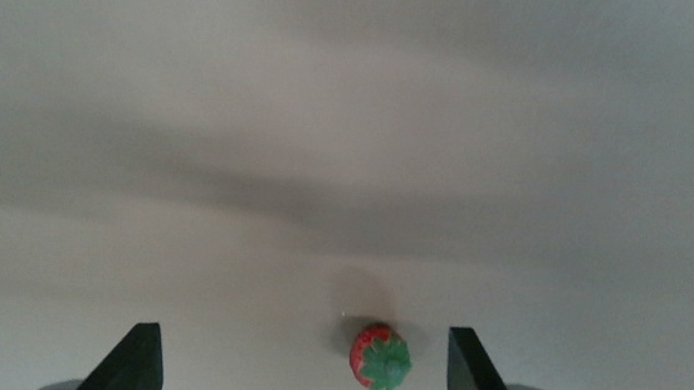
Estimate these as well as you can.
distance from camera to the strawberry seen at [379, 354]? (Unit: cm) About 24.9 cm.
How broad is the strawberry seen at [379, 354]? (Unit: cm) About 3.1 cm.
